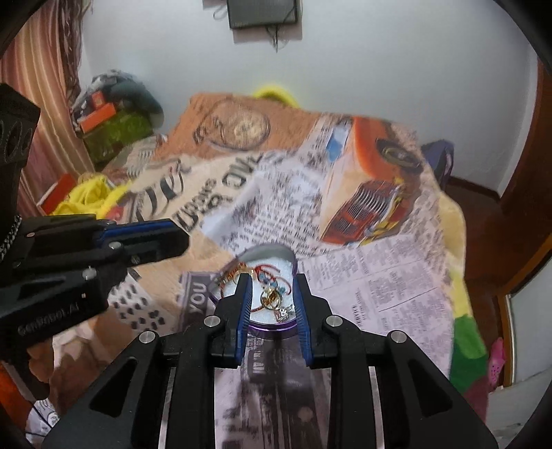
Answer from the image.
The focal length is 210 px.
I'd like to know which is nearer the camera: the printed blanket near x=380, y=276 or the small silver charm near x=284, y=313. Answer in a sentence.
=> The small silver charm is nearer the lens.
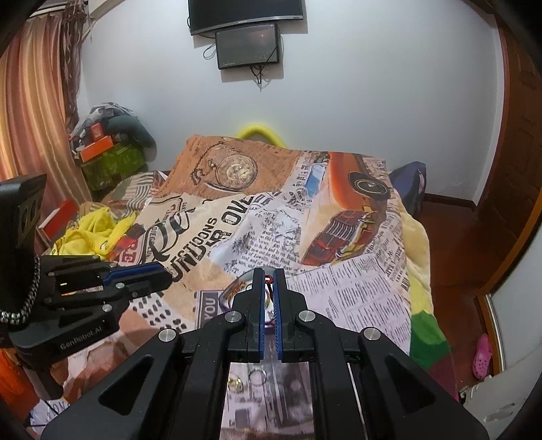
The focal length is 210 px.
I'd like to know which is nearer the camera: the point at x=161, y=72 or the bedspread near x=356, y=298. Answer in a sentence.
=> The bedspread near x=356, y=298 is nearer the lens.
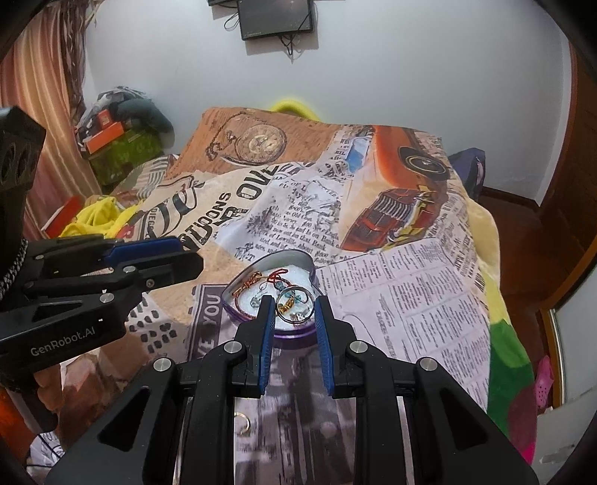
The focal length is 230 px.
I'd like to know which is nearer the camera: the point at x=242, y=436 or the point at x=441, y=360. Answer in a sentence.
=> The point at x=242, y=436 is nearer the lens.
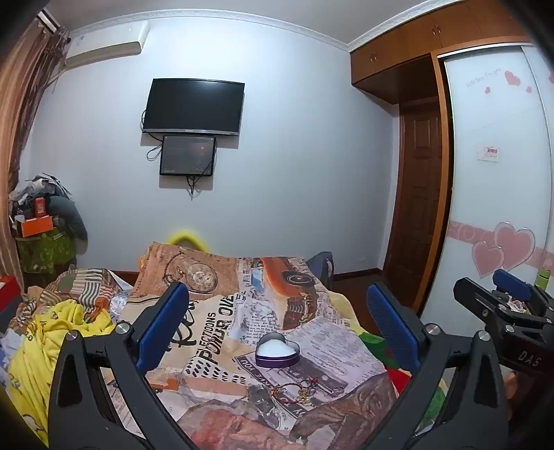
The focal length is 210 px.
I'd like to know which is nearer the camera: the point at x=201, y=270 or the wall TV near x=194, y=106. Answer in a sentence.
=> The point at x=201, y=270 is nearer the lens.
